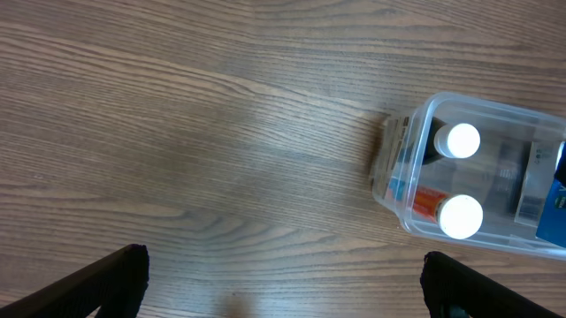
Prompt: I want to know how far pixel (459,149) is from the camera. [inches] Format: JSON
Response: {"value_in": 9}

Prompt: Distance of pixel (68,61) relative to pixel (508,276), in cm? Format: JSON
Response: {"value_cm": 60}

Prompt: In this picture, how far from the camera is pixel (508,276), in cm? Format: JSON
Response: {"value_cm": 39}

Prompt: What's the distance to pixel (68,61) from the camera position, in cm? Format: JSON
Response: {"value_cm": 30}

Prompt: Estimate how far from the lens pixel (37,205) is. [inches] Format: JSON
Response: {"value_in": 12}

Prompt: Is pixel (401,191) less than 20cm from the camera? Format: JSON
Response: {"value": false}

